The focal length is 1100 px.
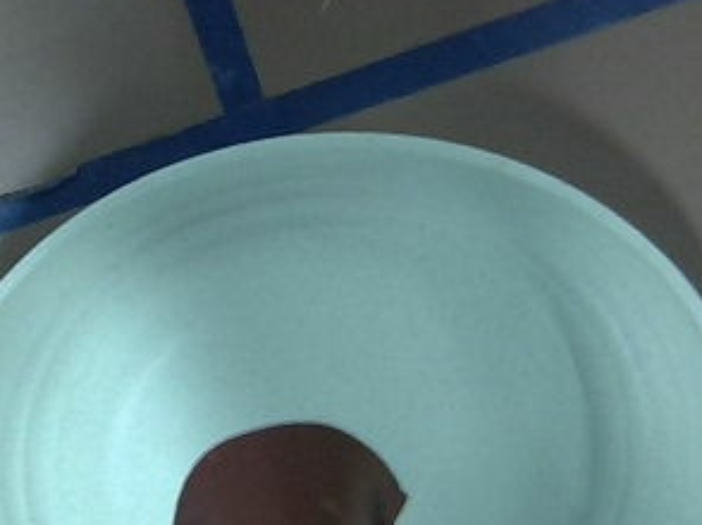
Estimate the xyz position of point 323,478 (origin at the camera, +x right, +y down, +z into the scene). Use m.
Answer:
(-0.004, 0.029, 0.152)

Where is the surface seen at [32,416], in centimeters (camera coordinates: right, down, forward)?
(-7.9, 3.8, 26.7)

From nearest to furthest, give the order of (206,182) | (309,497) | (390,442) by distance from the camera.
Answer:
1. (309,497)
2. (206,182)
3. (390,442)

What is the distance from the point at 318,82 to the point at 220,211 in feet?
0.120

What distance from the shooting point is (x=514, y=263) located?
10.51 inches

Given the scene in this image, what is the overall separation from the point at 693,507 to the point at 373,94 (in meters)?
0.128

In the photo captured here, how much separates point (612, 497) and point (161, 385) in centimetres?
11.9

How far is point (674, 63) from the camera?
25.9 centimetres

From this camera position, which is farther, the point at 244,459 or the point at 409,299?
the point at 409,299

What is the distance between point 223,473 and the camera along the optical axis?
0.496 ft

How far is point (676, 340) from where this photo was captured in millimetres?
265

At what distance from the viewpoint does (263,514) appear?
14.4cm

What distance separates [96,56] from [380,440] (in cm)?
11.9

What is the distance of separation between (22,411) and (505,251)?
12.3 centimetres

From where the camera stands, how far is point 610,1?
0.824 ft

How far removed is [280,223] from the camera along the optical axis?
0.257 meters

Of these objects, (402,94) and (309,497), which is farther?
(402,94)

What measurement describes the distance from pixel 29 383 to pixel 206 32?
95mm

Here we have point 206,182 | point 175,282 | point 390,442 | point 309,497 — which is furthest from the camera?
point 390,442

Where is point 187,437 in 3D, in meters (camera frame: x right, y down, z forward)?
(-0.041, 0.044, 0.277)

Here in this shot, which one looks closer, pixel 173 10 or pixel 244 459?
pixel 244 459

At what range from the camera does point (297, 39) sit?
245 millimetres

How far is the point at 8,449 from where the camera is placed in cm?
26.8
